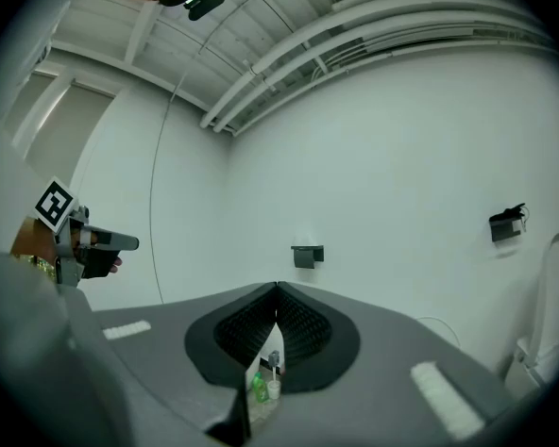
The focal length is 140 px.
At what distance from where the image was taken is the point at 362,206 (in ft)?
2.725

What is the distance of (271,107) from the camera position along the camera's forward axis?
1.387m

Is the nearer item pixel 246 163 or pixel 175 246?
pixel 175 246

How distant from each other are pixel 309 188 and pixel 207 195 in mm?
1230

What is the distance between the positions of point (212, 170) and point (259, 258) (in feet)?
4.229

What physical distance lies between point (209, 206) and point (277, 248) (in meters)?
1.010

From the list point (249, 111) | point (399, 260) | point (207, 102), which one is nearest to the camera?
point (399, 260)

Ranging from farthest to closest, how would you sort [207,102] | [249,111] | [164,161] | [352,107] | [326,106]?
1. [249,111]
2. [207,102]
3. [164,161]
4. [326,106]
5. [352,107]

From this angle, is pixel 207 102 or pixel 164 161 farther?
pixel 207 102

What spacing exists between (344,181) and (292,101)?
4.023ft

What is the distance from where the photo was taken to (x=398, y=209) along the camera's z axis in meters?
0.688

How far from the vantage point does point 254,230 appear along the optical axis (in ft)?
4.535

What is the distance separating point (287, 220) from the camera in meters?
1.165

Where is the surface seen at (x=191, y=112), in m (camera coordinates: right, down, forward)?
(-1.204, -1.484, 1.426)

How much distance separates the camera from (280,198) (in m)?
1.234

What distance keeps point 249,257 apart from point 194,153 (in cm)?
142.5

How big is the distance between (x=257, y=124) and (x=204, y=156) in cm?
80.8

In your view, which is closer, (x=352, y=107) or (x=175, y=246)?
(x=352, y=107)

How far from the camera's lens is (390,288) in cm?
67.1

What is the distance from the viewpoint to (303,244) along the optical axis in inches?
41.51

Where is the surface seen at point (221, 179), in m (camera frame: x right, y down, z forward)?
(-0.781, -0.584, 1.781)

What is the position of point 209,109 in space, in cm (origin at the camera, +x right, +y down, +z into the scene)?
(-94.1, -149.6, 145.0)

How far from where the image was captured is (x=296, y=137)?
1.212 metres
